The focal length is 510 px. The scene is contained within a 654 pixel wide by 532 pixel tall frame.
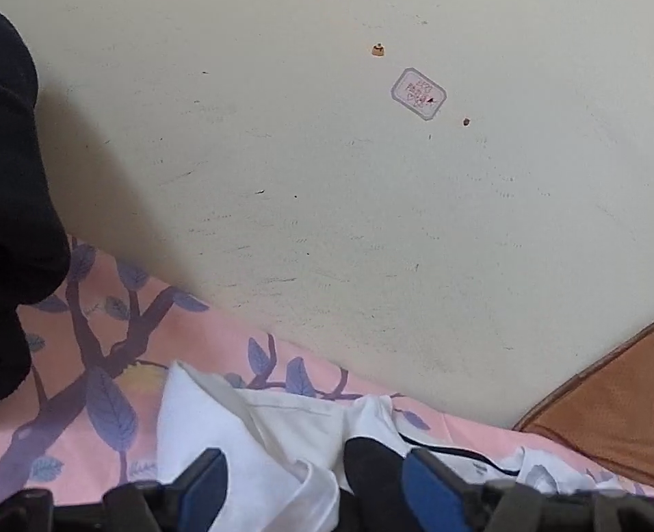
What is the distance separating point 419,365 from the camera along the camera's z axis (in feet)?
1.362

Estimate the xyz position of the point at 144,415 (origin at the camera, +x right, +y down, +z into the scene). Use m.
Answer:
(-0.095, 0.075, 0.244)

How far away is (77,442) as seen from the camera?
203mm

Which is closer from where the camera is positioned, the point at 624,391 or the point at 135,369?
the point at 135,369

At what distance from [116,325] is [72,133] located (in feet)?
0.424

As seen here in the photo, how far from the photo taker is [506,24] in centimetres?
30.3

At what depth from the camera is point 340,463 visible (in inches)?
11.53

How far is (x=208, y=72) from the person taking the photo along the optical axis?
29.5cm

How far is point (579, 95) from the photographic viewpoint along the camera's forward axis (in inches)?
13.02

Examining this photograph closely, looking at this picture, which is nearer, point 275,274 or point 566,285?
point 275,274

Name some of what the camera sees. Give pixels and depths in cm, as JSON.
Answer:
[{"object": "white shirt", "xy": [255, 487], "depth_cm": 18.8}]

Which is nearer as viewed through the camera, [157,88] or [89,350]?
[89,350]

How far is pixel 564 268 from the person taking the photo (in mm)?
395

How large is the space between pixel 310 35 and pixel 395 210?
0.133 meters

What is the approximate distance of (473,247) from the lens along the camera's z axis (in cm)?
37.5

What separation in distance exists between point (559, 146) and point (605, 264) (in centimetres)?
12.2

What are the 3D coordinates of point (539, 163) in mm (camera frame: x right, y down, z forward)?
(156, -80, 352)

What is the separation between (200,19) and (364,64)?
0.106 metres
